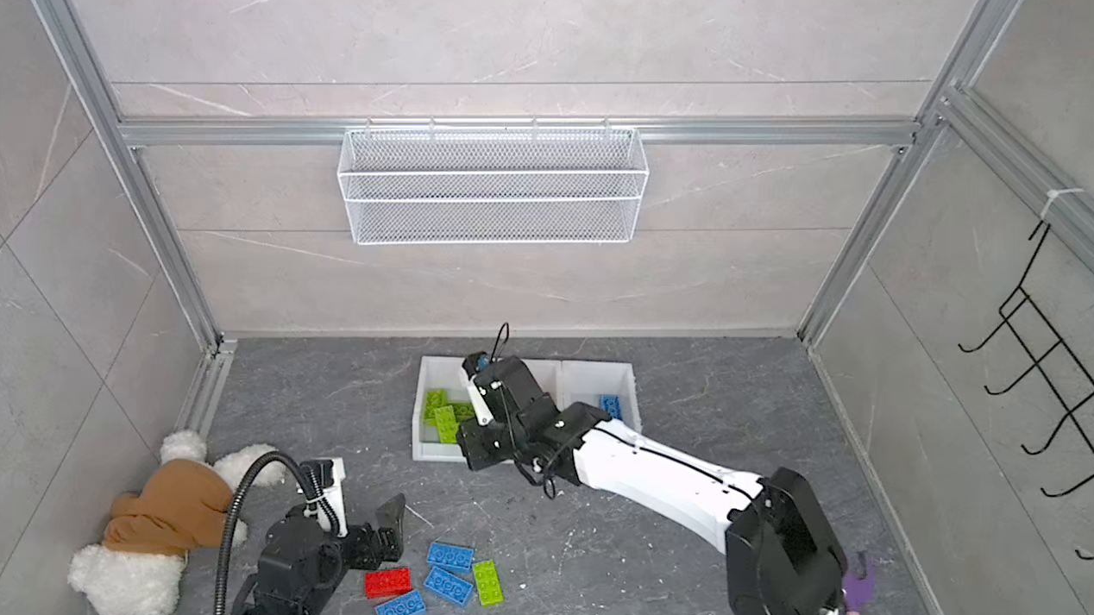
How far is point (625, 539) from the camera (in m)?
0.957
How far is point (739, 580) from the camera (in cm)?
52.7
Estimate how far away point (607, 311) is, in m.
1.233
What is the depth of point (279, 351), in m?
1.217
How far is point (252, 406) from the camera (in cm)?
113.2
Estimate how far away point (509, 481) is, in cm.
102.8
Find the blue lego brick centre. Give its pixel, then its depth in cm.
(443, 584), 89.2 cm
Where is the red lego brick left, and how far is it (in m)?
(379, 583), 0.893 m
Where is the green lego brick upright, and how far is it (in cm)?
(489, 585), 90.4 cm
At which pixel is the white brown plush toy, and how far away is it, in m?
(173, 517), 0.887 m
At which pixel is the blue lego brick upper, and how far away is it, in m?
(461, 559), 0.918 m
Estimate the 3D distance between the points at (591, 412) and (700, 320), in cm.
68.6
